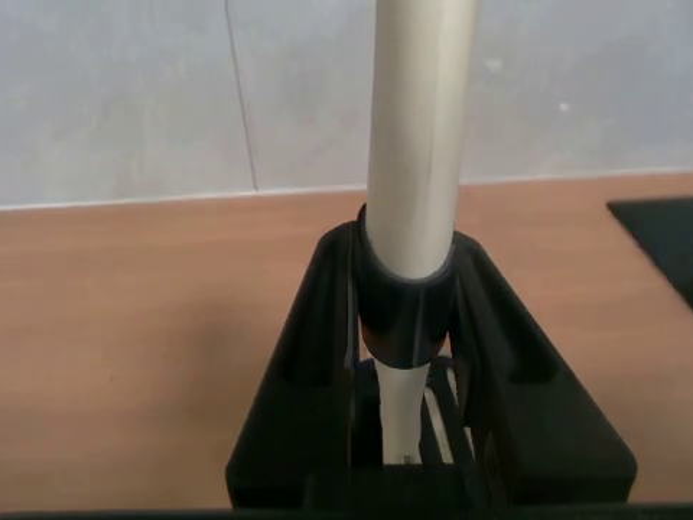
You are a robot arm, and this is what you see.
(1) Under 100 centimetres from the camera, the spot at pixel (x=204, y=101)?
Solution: Yes.
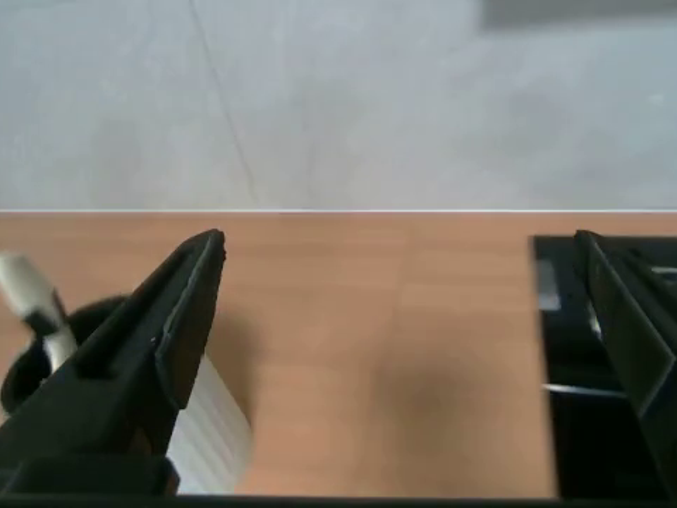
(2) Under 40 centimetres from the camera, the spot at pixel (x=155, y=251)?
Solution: No.
